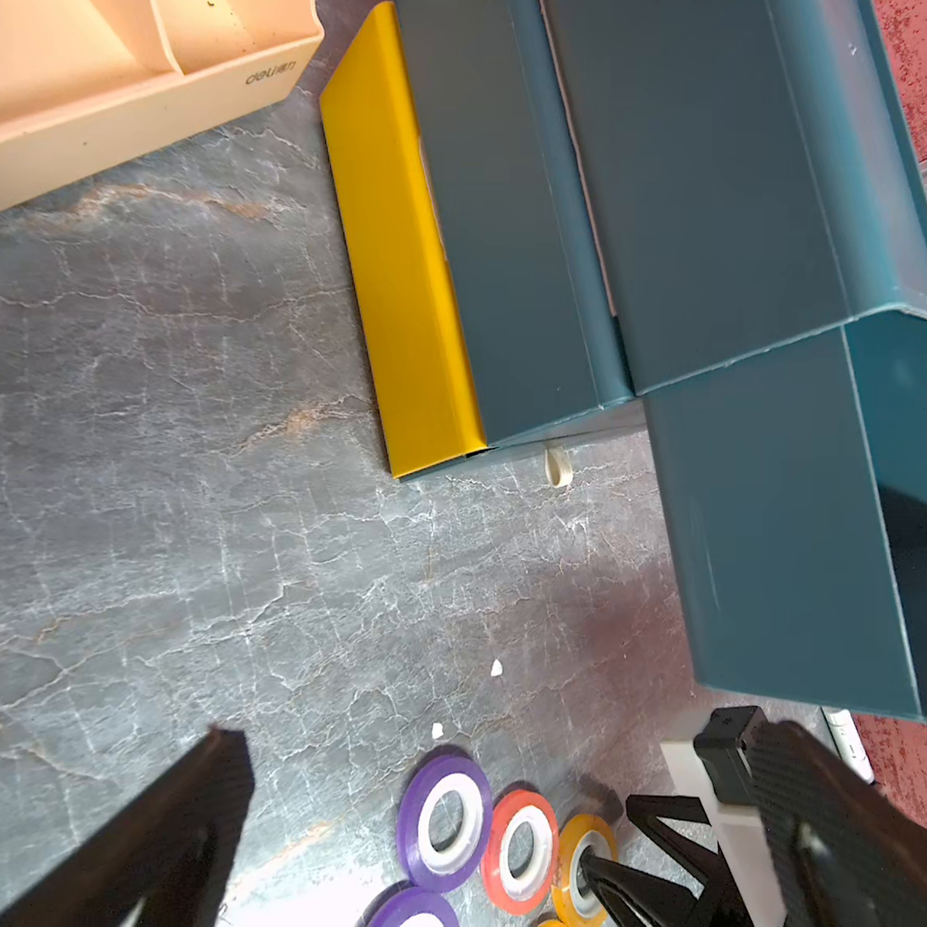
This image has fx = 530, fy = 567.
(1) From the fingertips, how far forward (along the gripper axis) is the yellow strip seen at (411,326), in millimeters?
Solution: About 184 mm.
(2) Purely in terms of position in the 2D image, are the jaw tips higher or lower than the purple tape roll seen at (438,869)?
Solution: The jaw tips are higher in the 2D image.
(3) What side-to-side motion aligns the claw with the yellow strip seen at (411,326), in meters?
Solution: 0.042 m left to line up with the yellow strip seen at (411,326).
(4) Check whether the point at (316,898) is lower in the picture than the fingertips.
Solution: Yes.
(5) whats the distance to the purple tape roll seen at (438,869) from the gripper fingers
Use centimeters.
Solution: Around 21.2 cm, I'd say.
